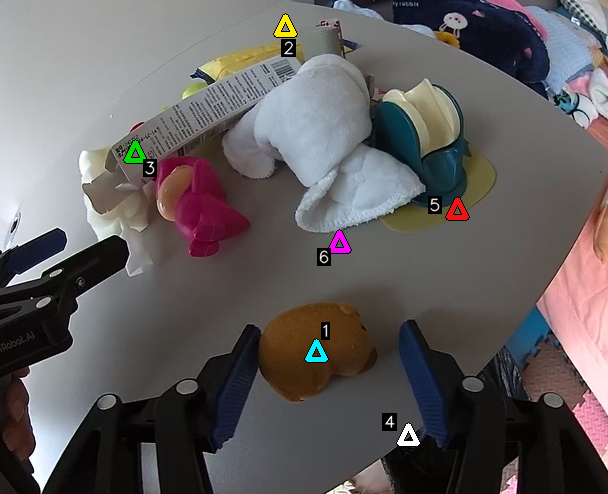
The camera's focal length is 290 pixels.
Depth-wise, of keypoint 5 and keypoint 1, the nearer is keypoint 1.
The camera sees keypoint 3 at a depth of 0.145 metres.
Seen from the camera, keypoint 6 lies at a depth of 0.147 metres.
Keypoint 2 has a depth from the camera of 0.295 metres.
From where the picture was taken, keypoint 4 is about 0.101 metres away.
